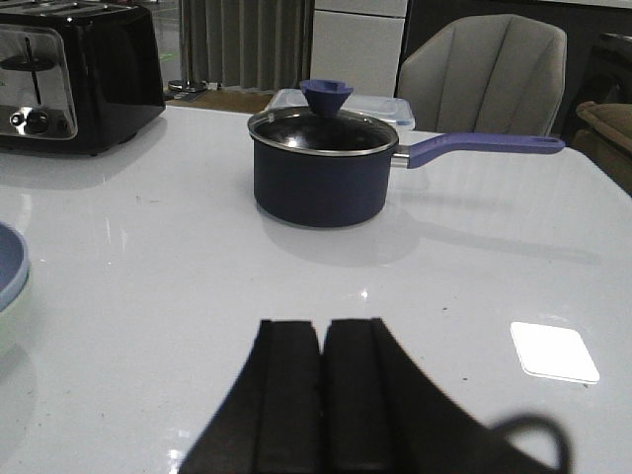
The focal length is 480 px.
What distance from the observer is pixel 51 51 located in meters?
0.558

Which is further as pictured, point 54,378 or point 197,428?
point 54,378

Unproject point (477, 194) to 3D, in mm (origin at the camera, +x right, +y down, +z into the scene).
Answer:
(204, -42, 628)

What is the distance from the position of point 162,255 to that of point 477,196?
1.290 ft

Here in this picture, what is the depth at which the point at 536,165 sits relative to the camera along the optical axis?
28.78 inches

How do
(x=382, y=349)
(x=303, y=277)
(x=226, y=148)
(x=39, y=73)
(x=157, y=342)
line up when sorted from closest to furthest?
(x=382, y=349)
(x=157, y=342)
(x=303, y=277)
(x=39, y=73)
(x=226, y=148)

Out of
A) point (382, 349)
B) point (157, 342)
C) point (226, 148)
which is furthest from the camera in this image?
point (226, 148)

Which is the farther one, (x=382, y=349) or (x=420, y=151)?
(x=420, y=151)

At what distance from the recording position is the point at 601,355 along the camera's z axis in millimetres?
360

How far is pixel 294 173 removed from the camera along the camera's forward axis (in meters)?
0.486

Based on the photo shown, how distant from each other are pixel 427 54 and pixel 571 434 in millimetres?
1331

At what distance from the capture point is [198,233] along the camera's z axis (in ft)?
1.700

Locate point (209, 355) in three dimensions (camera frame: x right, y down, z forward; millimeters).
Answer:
(-80, 94, 352)

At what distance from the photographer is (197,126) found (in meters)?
0.874

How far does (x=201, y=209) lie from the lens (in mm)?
569

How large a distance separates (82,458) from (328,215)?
312mm

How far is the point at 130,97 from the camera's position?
0.682 meters

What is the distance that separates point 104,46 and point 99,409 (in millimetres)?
468

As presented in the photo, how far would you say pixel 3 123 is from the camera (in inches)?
25.16

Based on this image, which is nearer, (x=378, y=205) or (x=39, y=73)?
(x=378, y=205)

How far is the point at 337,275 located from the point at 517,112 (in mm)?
1153

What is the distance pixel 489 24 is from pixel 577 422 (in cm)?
140.1

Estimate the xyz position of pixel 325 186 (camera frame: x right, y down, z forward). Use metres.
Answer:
(0.006, -0.041, 0.488)
